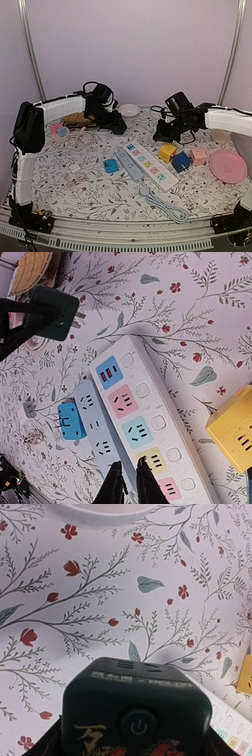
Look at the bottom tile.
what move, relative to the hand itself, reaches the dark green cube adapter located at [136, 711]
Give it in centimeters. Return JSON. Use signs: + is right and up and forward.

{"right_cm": 0.2, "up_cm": 3.7, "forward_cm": -2.1}

